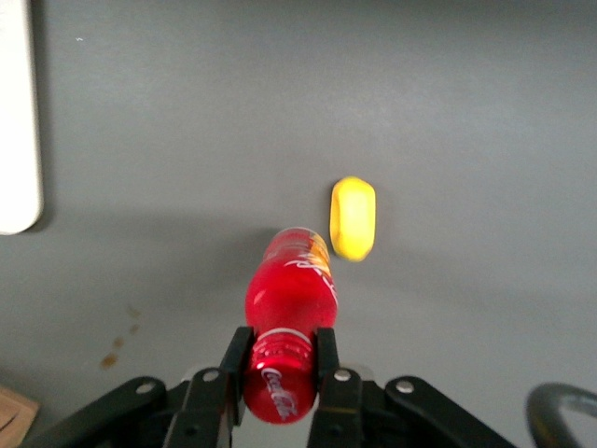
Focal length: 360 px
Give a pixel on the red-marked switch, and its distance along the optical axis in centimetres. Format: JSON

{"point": null, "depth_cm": null}

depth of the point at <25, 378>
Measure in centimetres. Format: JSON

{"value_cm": 42.9}

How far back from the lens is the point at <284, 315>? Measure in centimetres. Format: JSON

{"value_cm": 15.4}

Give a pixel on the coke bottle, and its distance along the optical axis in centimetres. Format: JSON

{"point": [288, 296], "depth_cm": 17.2}

